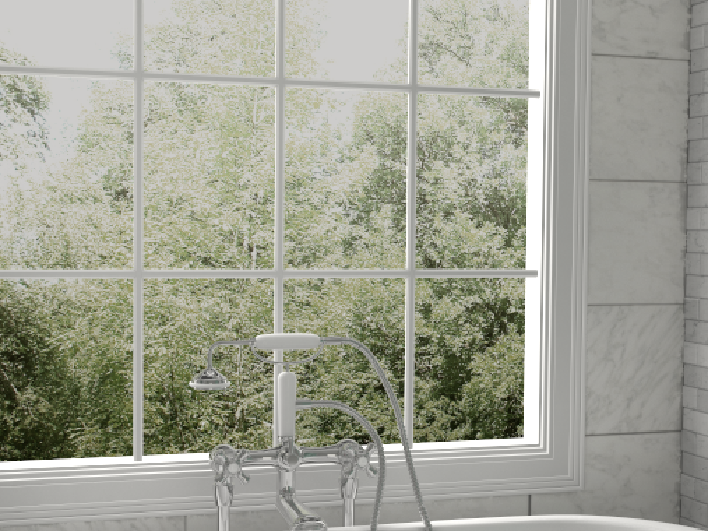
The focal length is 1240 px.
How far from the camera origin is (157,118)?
327 inches

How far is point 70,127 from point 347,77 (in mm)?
1929

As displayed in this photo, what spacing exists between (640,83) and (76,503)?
2.00 metres

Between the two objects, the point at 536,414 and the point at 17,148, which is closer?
the point at 536,414

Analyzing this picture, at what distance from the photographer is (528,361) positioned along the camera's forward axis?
12.0 feet

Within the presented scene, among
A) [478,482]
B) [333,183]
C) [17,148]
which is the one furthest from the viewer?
[333,183]

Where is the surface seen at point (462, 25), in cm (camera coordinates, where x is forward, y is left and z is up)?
(892, -79, 172)

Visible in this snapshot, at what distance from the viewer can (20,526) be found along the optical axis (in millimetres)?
3177

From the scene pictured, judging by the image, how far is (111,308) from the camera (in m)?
8.26

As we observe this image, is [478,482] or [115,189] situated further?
[115,189]

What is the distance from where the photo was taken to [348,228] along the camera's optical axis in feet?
28.6

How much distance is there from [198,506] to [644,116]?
5.61 ft

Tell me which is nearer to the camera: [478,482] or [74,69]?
[74,69]

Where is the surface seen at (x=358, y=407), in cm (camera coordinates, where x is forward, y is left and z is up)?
(879, -3, -101)

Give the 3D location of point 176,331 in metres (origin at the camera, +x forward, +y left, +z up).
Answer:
(8.39, 1.20, -0.45)

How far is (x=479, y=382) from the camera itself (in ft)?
29.7

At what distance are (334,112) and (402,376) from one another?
194 cm

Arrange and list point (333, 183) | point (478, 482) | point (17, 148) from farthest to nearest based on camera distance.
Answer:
point (333, 183) > point (17, 148) > point (478, 482)

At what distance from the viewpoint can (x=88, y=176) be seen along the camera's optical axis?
8.19m

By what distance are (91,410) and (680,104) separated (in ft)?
18.0

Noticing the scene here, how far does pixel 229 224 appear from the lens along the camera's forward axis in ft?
27.8

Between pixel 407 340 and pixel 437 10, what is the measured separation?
5.75 metres

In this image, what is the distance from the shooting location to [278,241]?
3378mm
